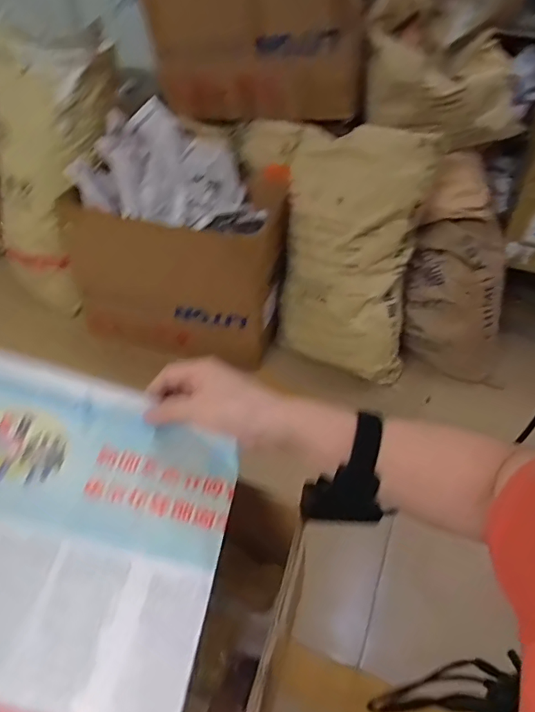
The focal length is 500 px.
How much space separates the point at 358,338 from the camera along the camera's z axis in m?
1.436

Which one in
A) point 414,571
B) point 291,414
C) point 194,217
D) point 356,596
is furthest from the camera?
point 194,217

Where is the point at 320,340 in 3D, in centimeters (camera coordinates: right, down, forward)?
(15.4, -4.4, 144.9)

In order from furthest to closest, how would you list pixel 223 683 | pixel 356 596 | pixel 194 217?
1. pixel 194 217
2. pixel 356 596
3. pixel 223 683

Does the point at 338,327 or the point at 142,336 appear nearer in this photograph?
the point at 338,327

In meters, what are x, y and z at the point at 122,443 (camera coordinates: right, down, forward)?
(-0.128, 0.078, 0.440)

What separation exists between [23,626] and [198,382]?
0.214 meters

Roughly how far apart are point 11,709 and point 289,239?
1417 mm

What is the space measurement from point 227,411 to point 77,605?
0.582ft

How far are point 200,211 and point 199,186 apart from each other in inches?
3.22

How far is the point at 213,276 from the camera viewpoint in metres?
1.432

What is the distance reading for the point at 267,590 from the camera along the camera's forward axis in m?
0.521

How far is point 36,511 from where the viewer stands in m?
0.392

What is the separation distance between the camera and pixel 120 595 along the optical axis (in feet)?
1.208

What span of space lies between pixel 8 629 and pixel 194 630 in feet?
0.417

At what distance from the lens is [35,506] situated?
393 mm

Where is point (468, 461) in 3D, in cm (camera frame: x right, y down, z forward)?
(16.6, 8.7, 41.2)

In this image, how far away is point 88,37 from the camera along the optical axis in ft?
5.056

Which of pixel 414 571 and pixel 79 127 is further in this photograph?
pixel 79 127

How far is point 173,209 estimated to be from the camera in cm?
168.8

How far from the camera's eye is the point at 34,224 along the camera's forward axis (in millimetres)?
1696

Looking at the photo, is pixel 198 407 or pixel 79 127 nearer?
pixel 198 407

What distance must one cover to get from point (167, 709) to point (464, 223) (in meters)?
1.550
